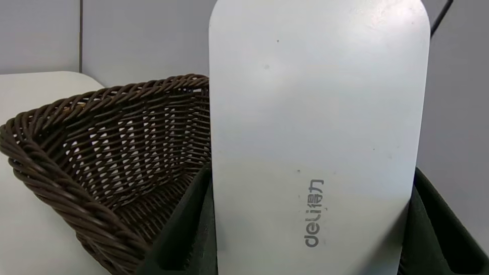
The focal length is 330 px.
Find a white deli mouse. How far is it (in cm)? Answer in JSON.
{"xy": [317, 61], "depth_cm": 9.9}
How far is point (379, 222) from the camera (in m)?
0.114
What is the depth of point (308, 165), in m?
0.107
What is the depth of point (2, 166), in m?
0.297
